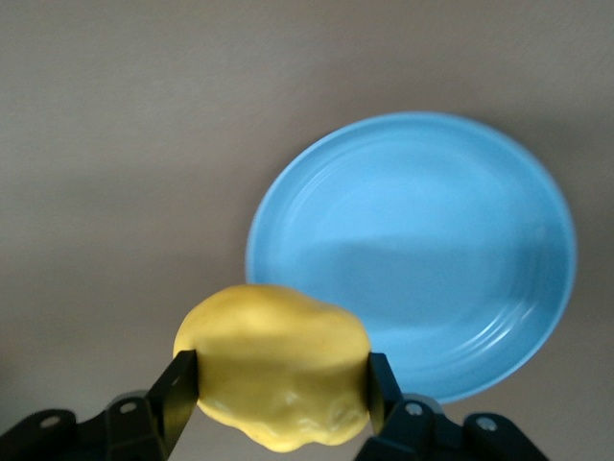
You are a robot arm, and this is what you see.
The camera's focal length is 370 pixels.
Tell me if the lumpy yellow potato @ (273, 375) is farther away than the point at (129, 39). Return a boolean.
False
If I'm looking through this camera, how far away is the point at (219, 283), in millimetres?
278
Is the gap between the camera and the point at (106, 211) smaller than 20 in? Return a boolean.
True
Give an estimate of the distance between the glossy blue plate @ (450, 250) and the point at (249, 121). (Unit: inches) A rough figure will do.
6
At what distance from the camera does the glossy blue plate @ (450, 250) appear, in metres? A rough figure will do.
0.23
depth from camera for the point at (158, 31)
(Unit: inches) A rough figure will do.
9
